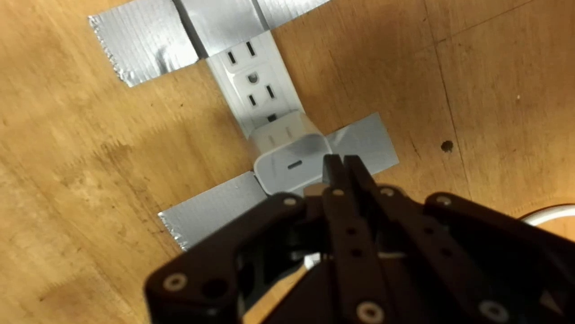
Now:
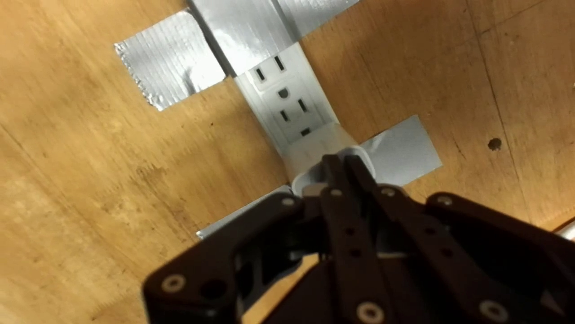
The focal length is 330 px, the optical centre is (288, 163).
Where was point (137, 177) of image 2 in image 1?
[101, 152]
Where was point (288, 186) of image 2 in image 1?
[253, 172]
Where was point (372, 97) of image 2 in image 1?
[338, 92]
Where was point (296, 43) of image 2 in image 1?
[268, 31]
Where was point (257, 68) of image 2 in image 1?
[228, 51]
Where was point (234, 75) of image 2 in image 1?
[206, 56]
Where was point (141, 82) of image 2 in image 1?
[113, 56]
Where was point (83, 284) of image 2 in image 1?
[34, 261]
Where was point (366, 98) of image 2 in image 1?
[332, 92]
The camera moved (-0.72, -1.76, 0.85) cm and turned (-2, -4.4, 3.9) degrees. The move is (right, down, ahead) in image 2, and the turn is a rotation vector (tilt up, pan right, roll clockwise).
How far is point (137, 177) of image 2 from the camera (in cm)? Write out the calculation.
Same point in image 1: (101, 152)
Lens distortion: small
Without the rotation = (101, 152) rotated by (2, 4.4, -3.9) degrees = (132, 153)
Shift in y = 153 − 177 = -24 px
Pixels from centre = 153 − 163 = -10 px
Depth = (focal length × move down − pixels from centre × move ahead) ÷ shift = (330 × (-1.76) − (-10) × 0.85) ÷ (-24) = (-580.8 − (-8.5)) ÷ (-24) = -572.3 ÷ (-24) = 23.8 cm
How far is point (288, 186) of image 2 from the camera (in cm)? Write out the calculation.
Same point in image 1: (253, 172)
Lens distortion: small
Without the rotation = (253, 172) rotated by (2, 4.4, -3.9) degrees = (279, 162)
Shift in y = 162 − 186 = -24 px
Pixels from centre = 162 − 163 = -1 px
Depth = (focal length × move down − pixels from centre × move ahead) ÷ shift = (330 × (-1.76) − (-1) × 0.85) ÷ (-24) = (-580.8 − (-0.85)) ÷ (-24) = -579.95 ÷ (-24) = 24.2 cm
